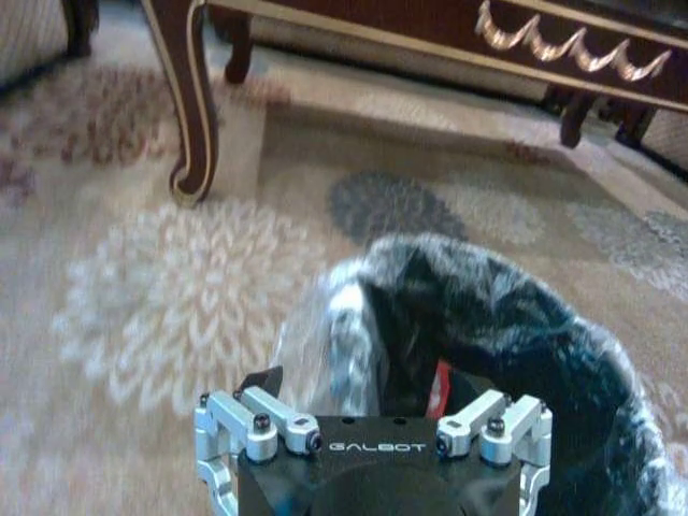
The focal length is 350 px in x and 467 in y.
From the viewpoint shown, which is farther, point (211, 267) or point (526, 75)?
point (526, 75)

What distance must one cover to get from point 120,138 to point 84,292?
453mm

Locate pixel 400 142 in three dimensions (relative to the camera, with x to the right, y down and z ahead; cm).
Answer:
(18.4, -30.7, 122.2)

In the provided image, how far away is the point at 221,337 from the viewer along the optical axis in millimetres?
535

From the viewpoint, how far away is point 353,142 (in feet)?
3.742

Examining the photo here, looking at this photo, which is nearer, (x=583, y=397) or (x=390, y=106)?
(x=583, y=397)

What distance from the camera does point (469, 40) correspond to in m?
0.680

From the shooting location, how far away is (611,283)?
0.862 metres

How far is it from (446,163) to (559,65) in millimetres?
465

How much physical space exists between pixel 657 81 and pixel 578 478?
0.856m

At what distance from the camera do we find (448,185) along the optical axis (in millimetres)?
1063

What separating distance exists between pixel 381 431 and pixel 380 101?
4.835 feet

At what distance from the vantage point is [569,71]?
735 mm

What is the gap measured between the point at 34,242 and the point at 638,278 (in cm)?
133.2

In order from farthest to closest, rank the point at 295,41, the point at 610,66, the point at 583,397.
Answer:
the point at 295,41 > the point at 610,66 > the point at 583,397

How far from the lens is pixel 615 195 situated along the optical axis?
128.9cm

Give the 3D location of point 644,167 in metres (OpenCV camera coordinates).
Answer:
(1.384, -0.319, 1.610)

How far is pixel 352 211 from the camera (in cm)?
85.3

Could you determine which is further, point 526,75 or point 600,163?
point 600,163

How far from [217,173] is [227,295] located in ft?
1.121

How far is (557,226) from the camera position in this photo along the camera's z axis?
101.9cm

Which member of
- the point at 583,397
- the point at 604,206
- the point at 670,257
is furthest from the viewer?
the point at 604,206

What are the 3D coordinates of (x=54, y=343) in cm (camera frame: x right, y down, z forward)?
(-40.3, 8.8, 47.3)
